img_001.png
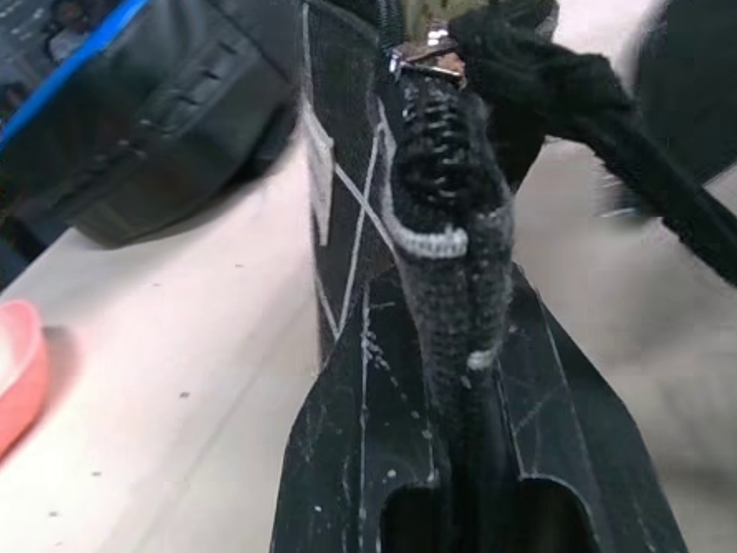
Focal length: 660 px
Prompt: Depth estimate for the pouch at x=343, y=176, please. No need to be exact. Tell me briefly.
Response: Approximately 5 inches.

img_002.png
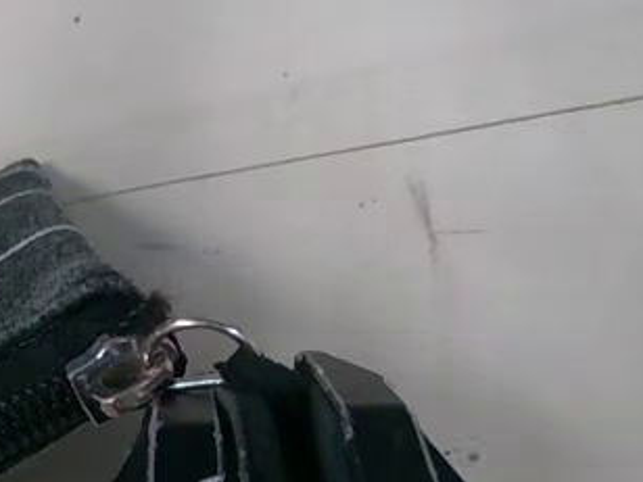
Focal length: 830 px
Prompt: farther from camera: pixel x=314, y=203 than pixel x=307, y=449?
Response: Yes.

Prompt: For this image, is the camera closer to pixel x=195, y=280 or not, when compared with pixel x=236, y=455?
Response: No.

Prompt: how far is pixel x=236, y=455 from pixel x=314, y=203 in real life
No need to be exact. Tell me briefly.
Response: It comes to 4 inches.

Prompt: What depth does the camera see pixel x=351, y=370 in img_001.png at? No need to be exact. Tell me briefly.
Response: It's about 3 inches away.

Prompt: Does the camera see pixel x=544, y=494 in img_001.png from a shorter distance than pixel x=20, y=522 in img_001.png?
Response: Yes.

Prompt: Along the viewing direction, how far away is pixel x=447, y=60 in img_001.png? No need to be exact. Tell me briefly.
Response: Looks like 3 inches.

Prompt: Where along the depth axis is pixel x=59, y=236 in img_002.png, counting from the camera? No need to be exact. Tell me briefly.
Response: I'd say 4 inches.

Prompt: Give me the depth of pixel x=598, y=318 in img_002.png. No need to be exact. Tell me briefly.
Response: 6 inches from the camera.

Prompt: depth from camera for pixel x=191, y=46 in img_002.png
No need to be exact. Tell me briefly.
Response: Maybe 8 inches.

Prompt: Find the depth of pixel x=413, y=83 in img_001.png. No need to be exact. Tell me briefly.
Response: 3 inches, roughly.

